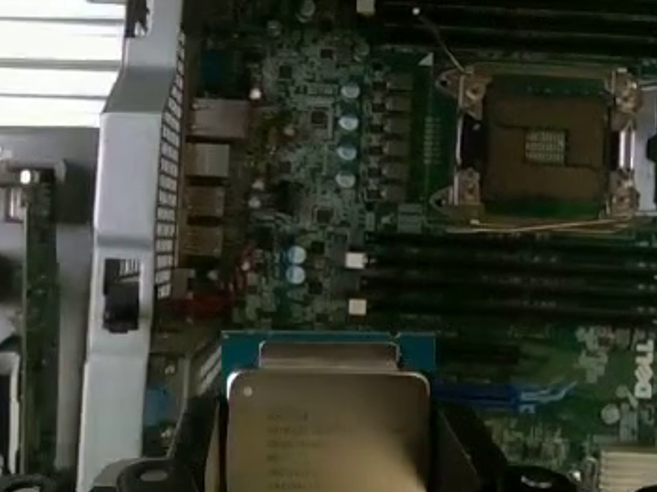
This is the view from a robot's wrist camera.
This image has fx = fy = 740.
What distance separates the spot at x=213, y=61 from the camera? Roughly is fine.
34 cm
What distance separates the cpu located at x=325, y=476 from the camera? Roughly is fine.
14 cm
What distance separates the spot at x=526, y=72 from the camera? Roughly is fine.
35 cm
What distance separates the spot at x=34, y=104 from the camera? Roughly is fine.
36 cm
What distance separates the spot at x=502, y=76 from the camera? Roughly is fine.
35 cm
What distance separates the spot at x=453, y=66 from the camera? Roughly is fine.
35 cm
